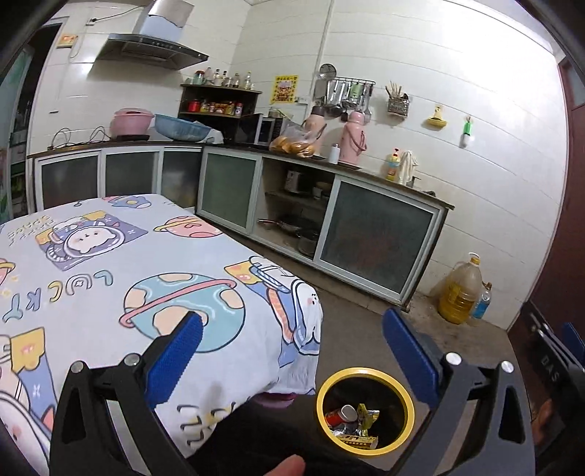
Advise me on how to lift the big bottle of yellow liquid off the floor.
Check that its cap is tight, then grip it firmly and keep it upright as you lift.
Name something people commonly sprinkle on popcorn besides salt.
Sugar or grated cheese
From where the camera sits, does the surface at x=405, y=343 lie nearer than the surface at x=310, y=107?
Yes.
Guess how far the surface at x=211, y=277 is from the lens.
It's about 35.3 cm away.
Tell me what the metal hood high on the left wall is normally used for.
It draws away smoke, steam and cooking smells.
Now find how far the can near x=341, y=415 is from the surface at x=444, y=312.
approx 124.4 cm
Is the distance from the camera to the can near x=341, y=415 greater than the distance to the surface at x=206, y=371?
Yes.
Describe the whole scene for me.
This is a kitchen with white walls, where a long counter with grey-panelled cabinets runs along the back and utensils hang above it. A table covered with a colourful cartoon-print cloth stands on the left, and a round yellow-rimmed bin with some waste in it is on the floor. Dark gripper parts with blue pads show at the edges of the view.
